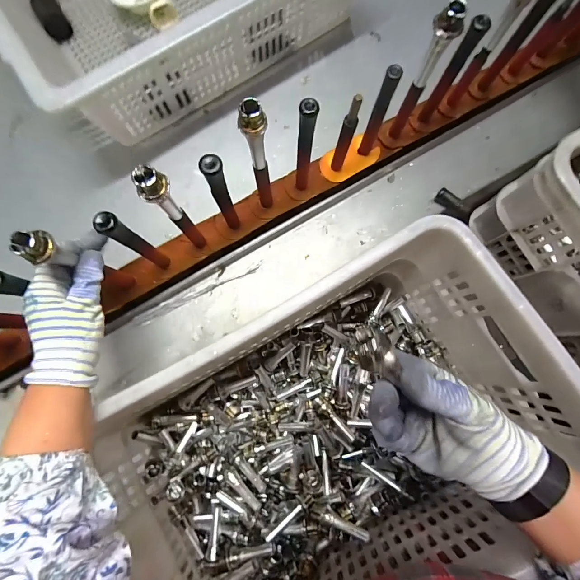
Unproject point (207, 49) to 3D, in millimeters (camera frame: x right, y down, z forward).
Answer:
(-108, -313, 417)

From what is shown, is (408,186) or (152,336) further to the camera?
(408,186)

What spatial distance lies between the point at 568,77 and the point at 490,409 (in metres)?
0.627

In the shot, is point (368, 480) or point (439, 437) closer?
point (439, 437)

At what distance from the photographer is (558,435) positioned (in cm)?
37.0

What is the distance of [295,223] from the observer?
452 millimetres

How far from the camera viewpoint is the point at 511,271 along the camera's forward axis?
1.700ft

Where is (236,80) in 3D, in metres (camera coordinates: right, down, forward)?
(-0.083, -0.322, 0.495)

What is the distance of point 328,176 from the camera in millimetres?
444

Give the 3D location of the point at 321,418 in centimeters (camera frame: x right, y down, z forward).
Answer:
(5.0, 20.4, 51.3)

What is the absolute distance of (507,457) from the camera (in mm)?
240

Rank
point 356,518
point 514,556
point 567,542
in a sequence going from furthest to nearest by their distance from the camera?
point 356,518
point 514,556
point 567,542

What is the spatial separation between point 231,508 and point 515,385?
1.418ft

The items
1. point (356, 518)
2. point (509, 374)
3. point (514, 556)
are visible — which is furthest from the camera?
point (356, 518)

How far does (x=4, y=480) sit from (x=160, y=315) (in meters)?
0.227

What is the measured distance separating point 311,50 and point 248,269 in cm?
38.0

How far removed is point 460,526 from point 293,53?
0.692 m

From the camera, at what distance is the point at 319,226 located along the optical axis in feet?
1.496

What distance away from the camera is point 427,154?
1.574ft

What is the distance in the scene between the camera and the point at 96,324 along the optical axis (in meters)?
0.297

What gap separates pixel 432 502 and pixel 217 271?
0.434 m

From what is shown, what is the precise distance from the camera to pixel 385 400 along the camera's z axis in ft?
0.727
